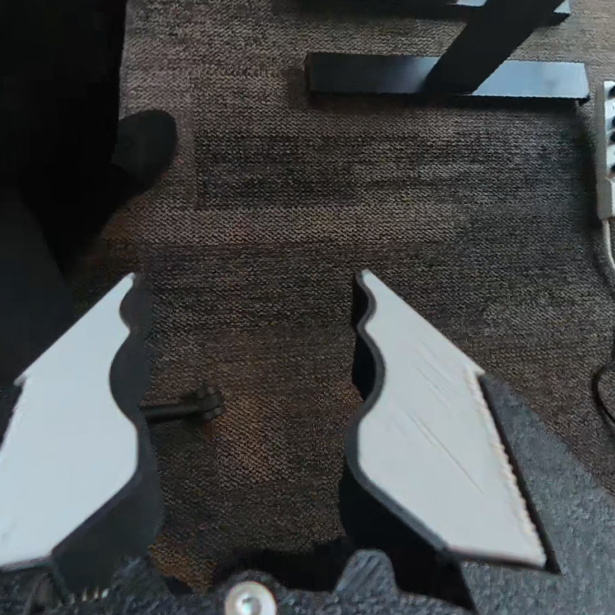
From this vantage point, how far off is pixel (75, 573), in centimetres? 5.8 cm
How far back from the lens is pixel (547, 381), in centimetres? 86.2 cm
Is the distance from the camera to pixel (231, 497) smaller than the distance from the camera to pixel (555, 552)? no
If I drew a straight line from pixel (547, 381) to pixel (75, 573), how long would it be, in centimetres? 92.7 cm
